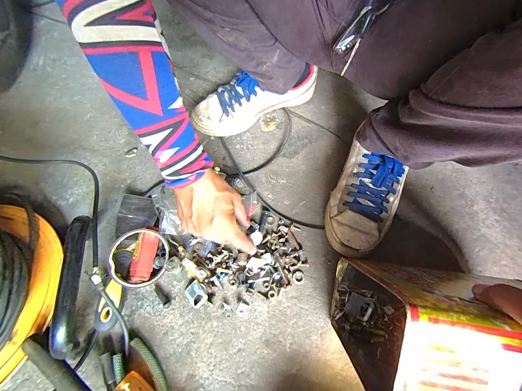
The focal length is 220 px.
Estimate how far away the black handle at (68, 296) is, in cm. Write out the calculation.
Endpoints: (75, 217), (62, 360)
Physical size ≈ 17.1 cm
Size in the image = sqrt((75 - 62)^2 + (360 - 217)^2) = 144 px
Distance = focal length * physical size / size in the image = 220 * 17.1 / 144 = 26.1 cm
